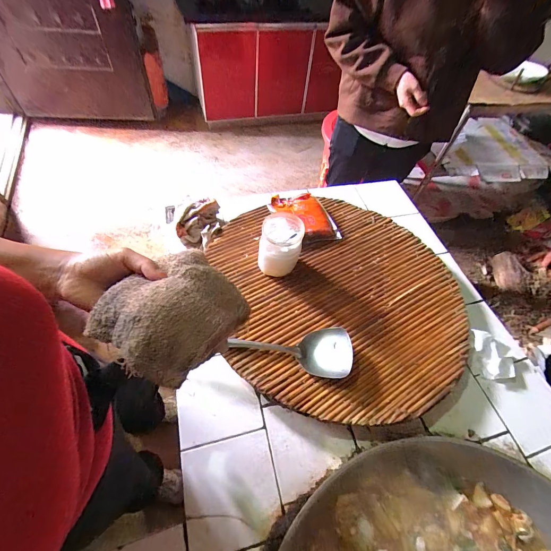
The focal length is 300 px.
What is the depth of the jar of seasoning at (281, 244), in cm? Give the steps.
Opposite edges: (286, 212), (273, 277)
Real size ≈ 13.8 cm
Size in the image = √((286 - 273)² + (277 - 212)²) = 66 px
Distance = focal length · real size / size in the image = 300 · 13.8 / 66 = 62.7 cm
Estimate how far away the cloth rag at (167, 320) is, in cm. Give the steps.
Opposite edges: (223, 273), (126, 370)
Real size ≈ 14.9 cm
Size in the image = √((223 - 126)² + (370 - 273)²) = 137 px
Distance = focal length · real size / size in the image = 300 · 14.9 / 137 = 32.6 cm
